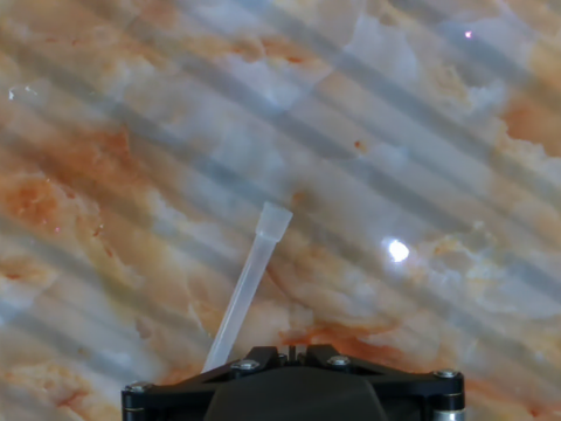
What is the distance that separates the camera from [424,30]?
0.261 m

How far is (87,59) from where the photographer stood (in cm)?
26.5

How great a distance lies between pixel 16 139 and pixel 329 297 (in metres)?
0.178

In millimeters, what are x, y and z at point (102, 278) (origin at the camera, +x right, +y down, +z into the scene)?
(-94, 36, 281)

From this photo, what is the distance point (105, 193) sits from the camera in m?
0.274

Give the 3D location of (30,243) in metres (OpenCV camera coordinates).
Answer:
(-0.129, 0.017, 0.278)

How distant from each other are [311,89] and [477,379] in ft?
0.595

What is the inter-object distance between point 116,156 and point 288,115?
90 mm

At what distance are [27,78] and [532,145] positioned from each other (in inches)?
10.08

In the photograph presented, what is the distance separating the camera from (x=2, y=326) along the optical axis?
285 mm

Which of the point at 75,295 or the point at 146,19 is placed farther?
the point at 75,295

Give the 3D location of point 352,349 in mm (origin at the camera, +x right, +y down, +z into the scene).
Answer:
(39, 75, 286)

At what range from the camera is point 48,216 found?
0.276 metres

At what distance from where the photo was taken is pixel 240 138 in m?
0.270

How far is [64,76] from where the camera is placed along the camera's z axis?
10.48 inches

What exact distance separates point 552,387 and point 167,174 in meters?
0.239

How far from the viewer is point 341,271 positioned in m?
0.280

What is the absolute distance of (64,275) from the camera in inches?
11.05

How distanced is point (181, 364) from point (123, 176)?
105mm

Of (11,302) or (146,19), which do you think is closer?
(146,19)
